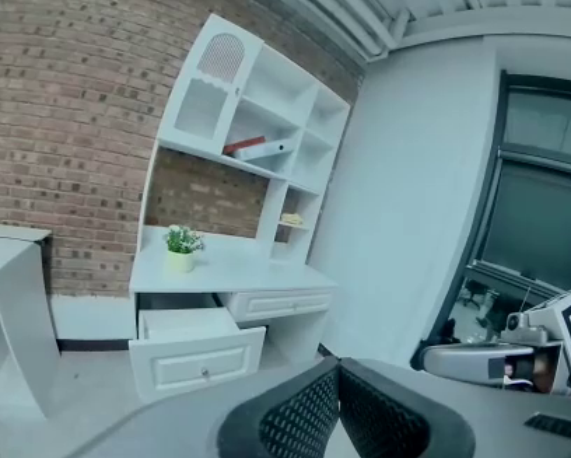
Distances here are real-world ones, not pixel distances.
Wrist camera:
What distance separates pixel (386, 144) from pixel (405, 81)?

573 millimeters

For this image, determine the depth of the open drawer at (186, 325).

803 millimeters

what's the real distance the open drawer at (186, 325) to pixel (226, 244)

617 millimeters

whats closer to the camera pixel (463, 310) or pixel (144, 300)

pixel (144, 300)

Could you estimate how far pixel (405, 81) is from the camera?

1307 millimeters

what depth is pixel (386, 144) at

1357 millimeters

